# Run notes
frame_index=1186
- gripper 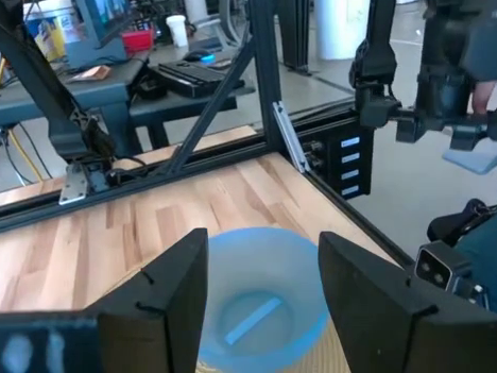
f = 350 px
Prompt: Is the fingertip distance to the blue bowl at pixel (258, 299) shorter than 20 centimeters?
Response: Nope

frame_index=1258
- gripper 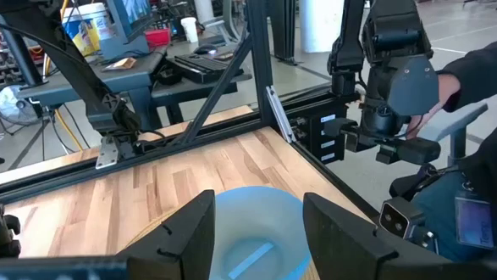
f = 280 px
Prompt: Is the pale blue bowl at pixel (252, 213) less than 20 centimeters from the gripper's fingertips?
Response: Nope

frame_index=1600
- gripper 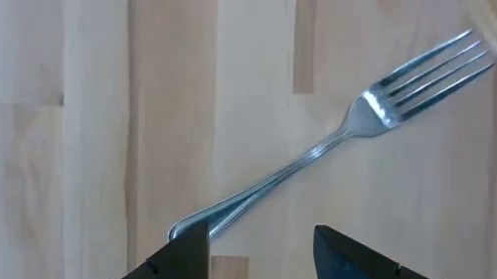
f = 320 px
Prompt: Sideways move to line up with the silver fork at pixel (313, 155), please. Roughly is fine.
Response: 3 centimeters right

